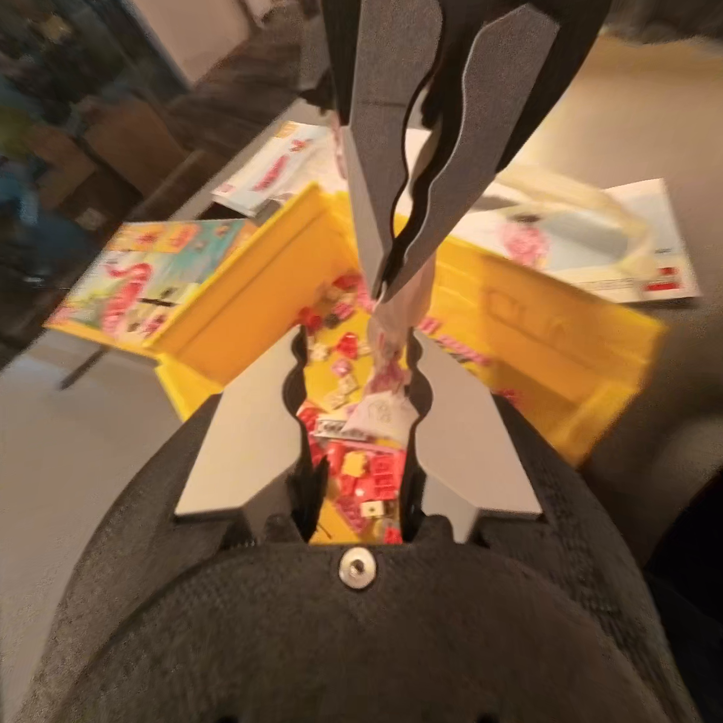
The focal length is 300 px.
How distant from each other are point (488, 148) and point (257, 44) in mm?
4164

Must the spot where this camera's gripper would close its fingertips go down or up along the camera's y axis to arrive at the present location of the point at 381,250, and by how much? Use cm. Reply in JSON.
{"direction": "up", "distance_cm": 2.9}

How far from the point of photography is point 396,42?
3.57 inches

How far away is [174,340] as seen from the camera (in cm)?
27.1

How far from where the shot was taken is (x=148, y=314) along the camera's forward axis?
13.38 inches

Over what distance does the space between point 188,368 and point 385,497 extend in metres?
0.205

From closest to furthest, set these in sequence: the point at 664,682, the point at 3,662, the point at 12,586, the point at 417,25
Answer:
the point at 664,682, the point at 417,25, the point at 3,662, the point at 12,586

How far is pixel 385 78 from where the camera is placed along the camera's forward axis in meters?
0.094

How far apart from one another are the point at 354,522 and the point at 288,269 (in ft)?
0.788

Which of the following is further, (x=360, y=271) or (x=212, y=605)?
(x=360, y=271)

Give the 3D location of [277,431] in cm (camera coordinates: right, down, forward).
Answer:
(-2.2, 1.9, 8.0)

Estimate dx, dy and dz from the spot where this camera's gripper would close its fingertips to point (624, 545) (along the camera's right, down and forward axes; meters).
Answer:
(0.049, 0.050, -0.095)

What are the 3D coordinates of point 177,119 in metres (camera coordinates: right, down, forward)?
(-1.699, -2.243, 2.808)

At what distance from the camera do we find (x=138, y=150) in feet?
7.050

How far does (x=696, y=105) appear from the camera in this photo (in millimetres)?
294

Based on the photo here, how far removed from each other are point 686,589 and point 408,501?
0.205 meters

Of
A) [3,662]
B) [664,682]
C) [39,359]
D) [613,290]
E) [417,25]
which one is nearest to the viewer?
[664,682]

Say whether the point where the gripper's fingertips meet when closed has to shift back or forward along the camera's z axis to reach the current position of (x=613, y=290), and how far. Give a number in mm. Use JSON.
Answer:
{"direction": "forward", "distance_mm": 97}

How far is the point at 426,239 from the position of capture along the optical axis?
0.394ft

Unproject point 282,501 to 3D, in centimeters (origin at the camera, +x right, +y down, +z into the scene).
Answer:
(-1.8, 3.1, 6.8)

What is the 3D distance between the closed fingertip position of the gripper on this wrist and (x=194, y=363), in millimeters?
214

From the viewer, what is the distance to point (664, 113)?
0.992 ft

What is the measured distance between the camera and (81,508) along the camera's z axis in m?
0.341

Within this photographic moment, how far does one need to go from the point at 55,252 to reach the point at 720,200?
3705 millimetres

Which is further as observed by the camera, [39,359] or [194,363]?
[39,359]

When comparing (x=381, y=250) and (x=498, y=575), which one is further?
(x=381, y=250)

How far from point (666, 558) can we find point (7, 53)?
456.8 centimetres
